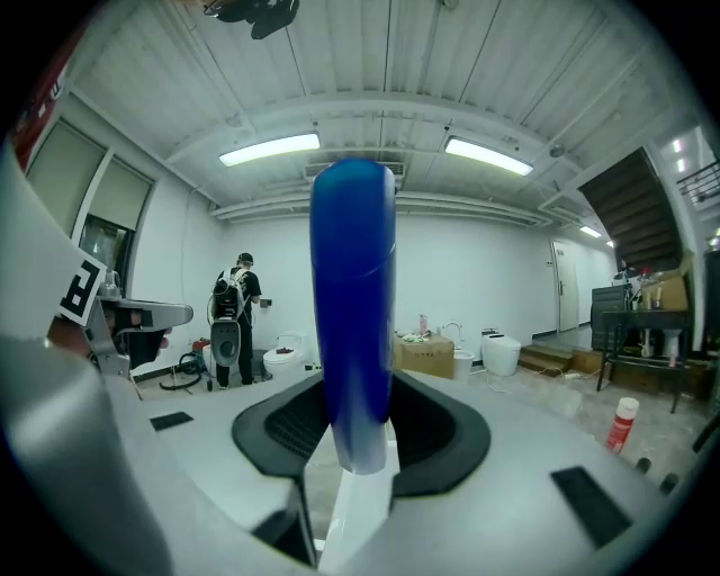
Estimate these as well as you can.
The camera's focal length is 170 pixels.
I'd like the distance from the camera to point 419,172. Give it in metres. 2.129
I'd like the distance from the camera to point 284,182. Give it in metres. 2.277
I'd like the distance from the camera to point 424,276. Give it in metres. 2.509
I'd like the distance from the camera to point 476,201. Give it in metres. 2.147
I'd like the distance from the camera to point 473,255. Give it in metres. 2.529
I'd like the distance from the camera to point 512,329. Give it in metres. 2.370
